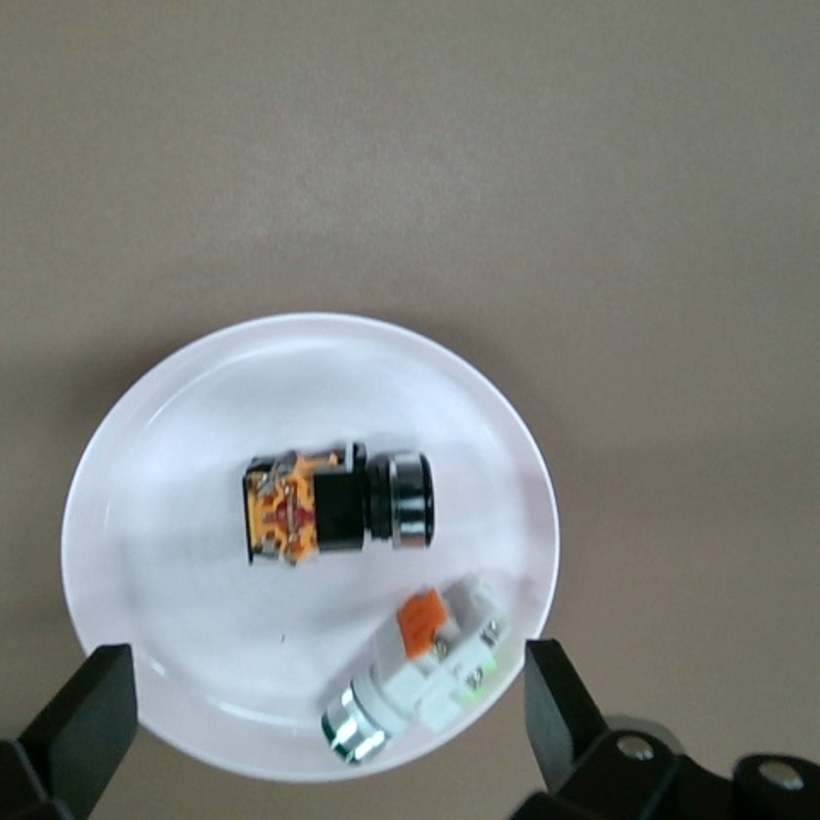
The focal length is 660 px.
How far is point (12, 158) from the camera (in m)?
0.228
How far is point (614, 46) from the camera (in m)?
0.240
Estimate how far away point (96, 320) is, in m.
0.241
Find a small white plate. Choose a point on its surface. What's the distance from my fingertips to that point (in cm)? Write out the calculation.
Where the fingertips would meet: at (329, 653), depth ≈ 16.4 cm
Small white plate: at (245, 650), depth ≈ 26.5 cm
Ahead = object depth - fingertip depth = 26.5 - 16.4 = 10.1 cm
Right of the fingertips ≈ -4.1 cm
Down from the fingertips ≈ 3.6 cm
Total distance = √(ahead² + right² + down²) = √(10.1² + (-4.1)² + 3.6²) = 11.5 cm
